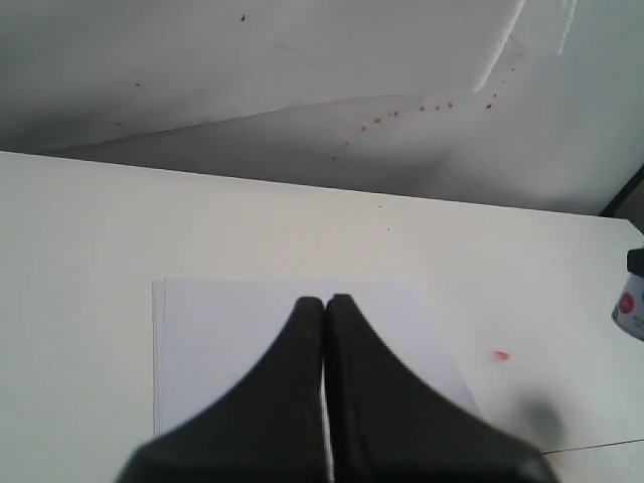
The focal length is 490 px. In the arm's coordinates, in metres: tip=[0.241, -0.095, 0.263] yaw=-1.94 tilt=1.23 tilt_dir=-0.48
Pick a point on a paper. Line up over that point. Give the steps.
Paper: pixel (222, 333)
Spot straight below the gripper: below the image
Gap right in the image ~ 0.002 m
Gap up in the image ~ 0.214 m
Image right, in the arm's axes = (cos(yaw), sin(yaw)) = (cos(-1.94), sin(-1.94)) = (-0.361, -0.933)
Image up, in the arm's axes = (-sin(yaw), cos(yaw)) = (0.933, -0.361)
Move = gap right * image right + gap up * image up = 0.002 * (-0.361, -0.933) + 0.214 * (0.933, -0.361) = (0.199, -0.079) m
Goal = tip + move = (0.241, -0.095) + (0.199, -0.079) = (0.440, -0.174) m
Distance to move = sqrt(0.199**2 + (-0.079)**2) = 0.214 m
Lined up already (within 0.02 m)? 0.214 >= 0.02, so no
